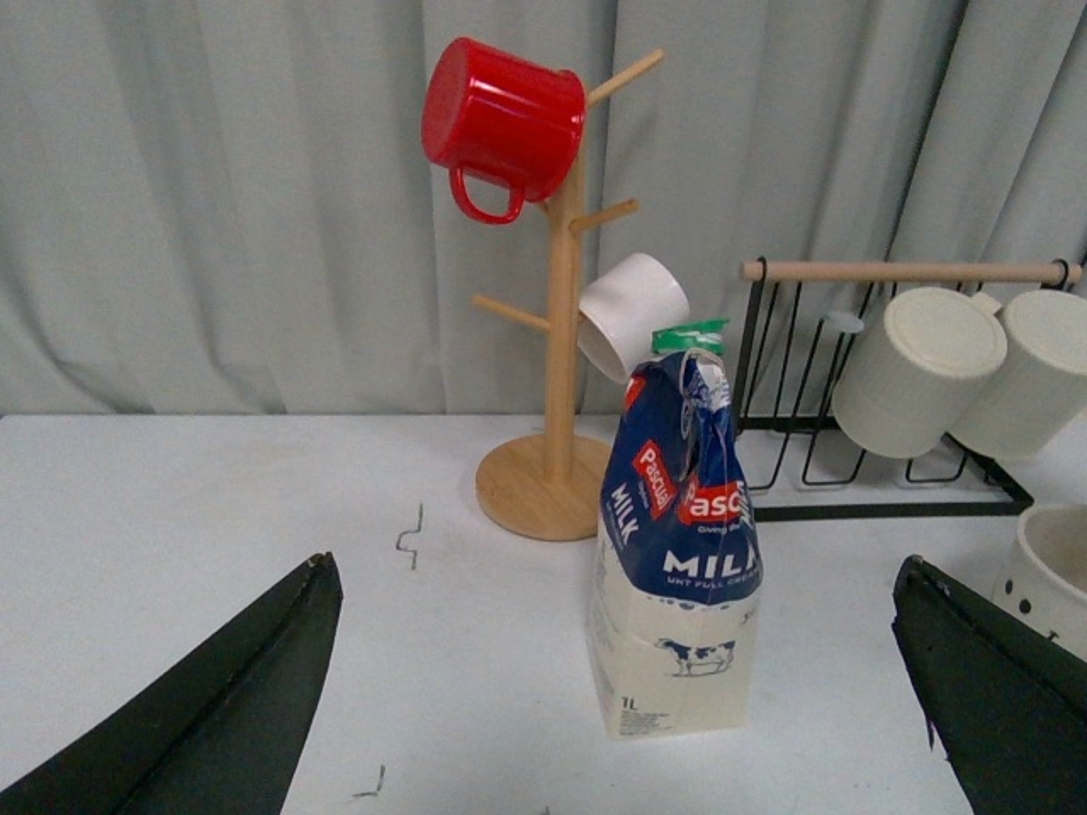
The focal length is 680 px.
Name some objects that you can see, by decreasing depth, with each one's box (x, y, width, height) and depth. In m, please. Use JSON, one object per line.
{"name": "black dish rack", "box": [732, 258, 350, 263], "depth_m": 0.580}
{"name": "wooden mug tree", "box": [474, 49, 190, 493], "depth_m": 0.521}
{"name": "white mug", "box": [577, 253, 113, 131], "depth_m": 0.460}
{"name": "white mug", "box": [949, 290, 138, 168], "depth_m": 0.432}
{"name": "white mug", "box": [832, 287, 175, 171], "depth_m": 0.417}
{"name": "red mug", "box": [421, 37, 165, 187], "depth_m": 0.347}
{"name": "white mug", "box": [990, 504, 97, 155], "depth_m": 0.346}
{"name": "milk carton", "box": [588, 350, 175, 389], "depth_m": 0.282}

